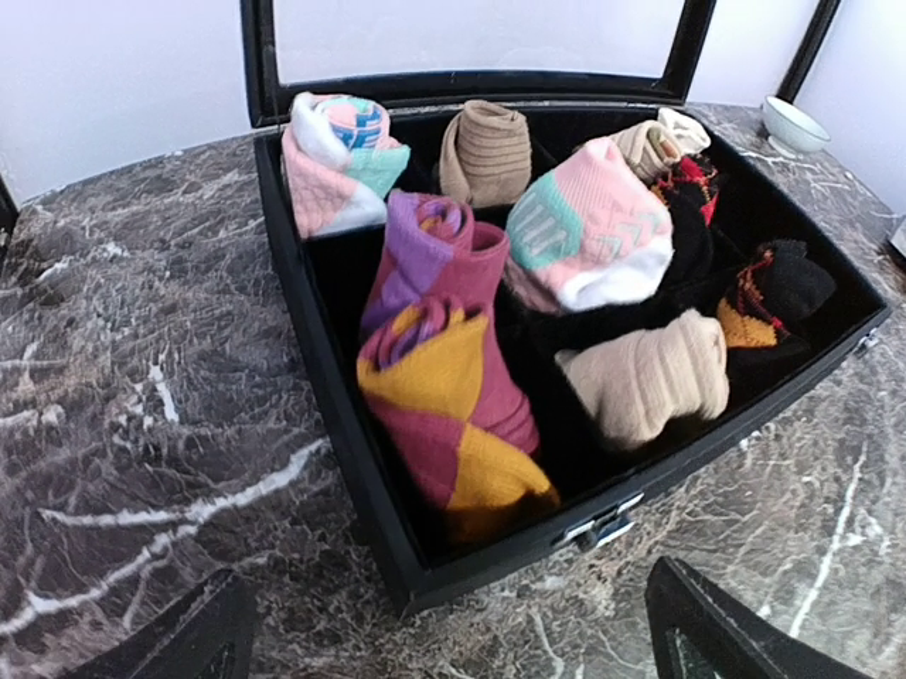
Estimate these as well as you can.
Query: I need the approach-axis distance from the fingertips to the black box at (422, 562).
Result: Roughly 2.6 cm.
